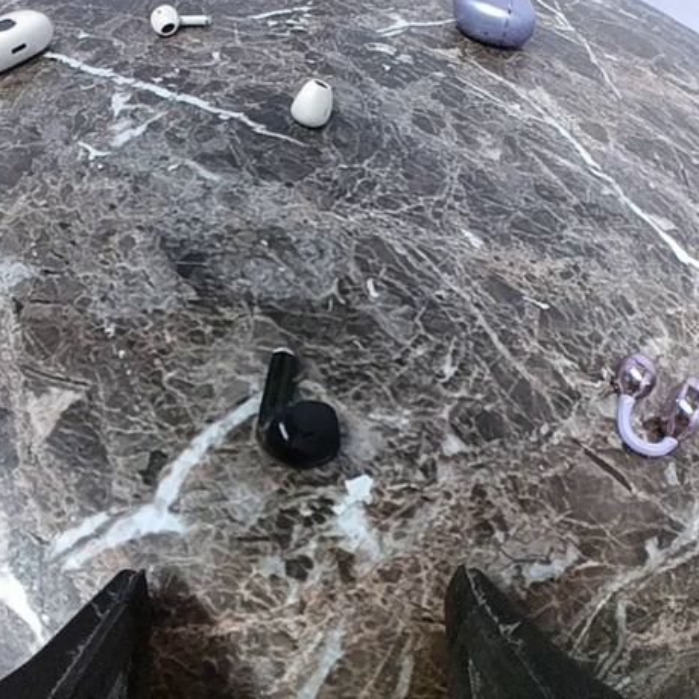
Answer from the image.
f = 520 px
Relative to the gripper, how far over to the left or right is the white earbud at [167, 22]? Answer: In the left-right direction, the white earbud at [167, 22] is displaced from the claw by 6.9 centimetres to the left.
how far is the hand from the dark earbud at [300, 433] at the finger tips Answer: Right now, the dark earbud at [300, 433] is 3.5 centimetres from the gripper tips.
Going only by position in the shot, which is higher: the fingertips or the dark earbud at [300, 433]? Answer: In the shot, the dark earbud at [300, 433] appears higher than the fingertips.
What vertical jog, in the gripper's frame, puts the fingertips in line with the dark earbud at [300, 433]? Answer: The TCP, moving up or down in the end effector's frame to center on the dark earbud at [300, 433], needs to go 2.1 centimetres up.
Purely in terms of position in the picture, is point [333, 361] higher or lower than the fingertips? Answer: In the picture, point [333, 361] appears higher than the fingertips.
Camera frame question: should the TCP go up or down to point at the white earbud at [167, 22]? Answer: Aiming the end effector at the white earbud at [167, 22] requires, in the camera image, a move up.
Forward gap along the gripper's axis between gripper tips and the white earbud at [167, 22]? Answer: Along the gripper's pointing direction, the white earbud at [167, 22] lies ahead of the fingertips by 21.8 centimetres.
